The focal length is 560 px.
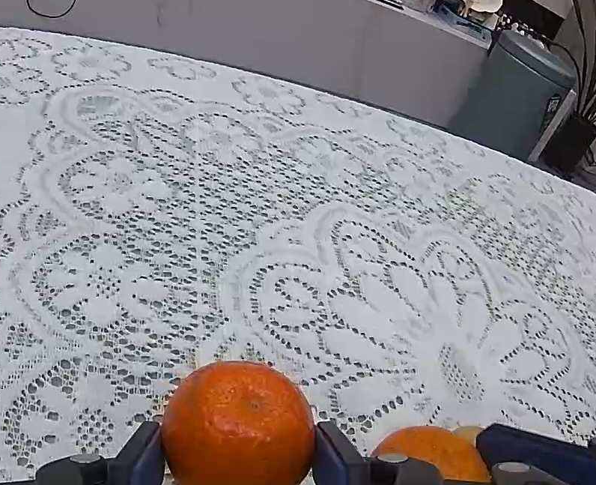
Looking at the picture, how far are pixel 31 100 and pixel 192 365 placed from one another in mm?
220

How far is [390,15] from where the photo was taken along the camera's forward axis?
1.459 metres

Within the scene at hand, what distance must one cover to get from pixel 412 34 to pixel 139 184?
1.395 metres

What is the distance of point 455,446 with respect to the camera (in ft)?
0.609

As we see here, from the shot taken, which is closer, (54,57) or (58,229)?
(58,229)

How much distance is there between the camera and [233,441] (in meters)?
0.128

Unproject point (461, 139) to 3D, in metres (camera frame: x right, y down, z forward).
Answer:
(0.160, -0.102, 0.526)

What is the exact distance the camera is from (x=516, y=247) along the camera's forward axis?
403 millimetres

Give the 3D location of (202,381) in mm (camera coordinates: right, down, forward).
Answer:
(-25, 36, 140)

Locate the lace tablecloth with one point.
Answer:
(92, 223)

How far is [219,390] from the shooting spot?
137mm

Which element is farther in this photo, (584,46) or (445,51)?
(584,46)

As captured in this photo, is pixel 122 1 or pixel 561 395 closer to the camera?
pixel 561 395

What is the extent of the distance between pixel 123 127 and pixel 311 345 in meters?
0.184

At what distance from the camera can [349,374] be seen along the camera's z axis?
247 mm

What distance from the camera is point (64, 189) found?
0.891 feet

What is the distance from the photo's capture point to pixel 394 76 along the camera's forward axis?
1580 mm

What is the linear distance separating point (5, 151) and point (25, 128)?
0.089 feet
